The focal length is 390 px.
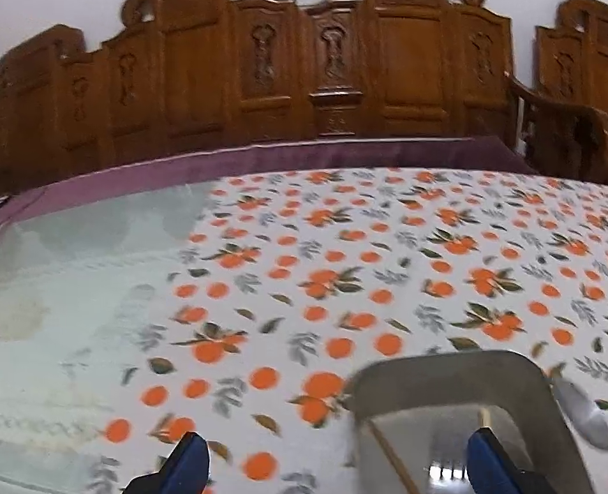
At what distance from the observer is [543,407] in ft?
0.621

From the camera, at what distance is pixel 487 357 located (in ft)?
0.712

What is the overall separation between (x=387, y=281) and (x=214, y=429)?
0.701 ft

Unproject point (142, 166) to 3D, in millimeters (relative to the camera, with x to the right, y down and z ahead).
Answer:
(-525, -281, 1199)

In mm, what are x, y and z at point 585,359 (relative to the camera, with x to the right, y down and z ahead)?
(240, 84, 262)

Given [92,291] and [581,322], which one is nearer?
[581,322]

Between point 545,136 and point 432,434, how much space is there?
1.001 metres

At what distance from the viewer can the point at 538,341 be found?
28.8cm

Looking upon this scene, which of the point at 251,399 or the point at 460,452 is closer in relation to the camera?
the point at 460,452

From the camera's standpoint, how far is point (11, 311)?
41.5 cm

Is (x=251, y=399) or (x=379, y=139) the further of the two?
(x=379, y=139)

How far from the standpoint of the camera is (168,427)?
0.819ft

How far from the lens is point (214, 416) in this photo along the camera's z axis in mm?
257

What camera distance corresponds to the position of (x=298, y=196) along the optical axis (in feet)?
1.856

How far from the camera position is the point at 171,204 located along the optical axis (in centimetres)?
59.7

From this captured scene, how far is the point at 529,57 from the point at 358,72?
2.042 feet

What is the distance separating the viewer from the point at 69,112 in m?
1.256

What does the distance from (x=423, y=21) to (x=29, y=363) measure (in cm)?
133.4

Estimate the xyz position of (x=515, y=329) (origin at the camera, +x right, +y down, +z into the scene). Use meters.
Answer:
(0.185, 0.065, 0.303)

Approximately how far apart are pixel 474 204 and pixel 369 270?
0.229m

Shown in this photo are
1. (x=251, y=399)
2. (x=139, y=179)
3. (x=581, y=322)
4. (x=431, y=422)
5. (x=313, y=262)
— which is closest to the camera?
(x=431, y=422)

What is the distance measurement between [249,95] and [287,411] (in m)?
1.156

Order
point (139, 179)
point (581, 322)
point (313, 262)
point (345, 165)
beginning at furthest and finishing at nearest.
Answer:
point (139, 179), point (345, 165), point (313, 262), point (581, 322)
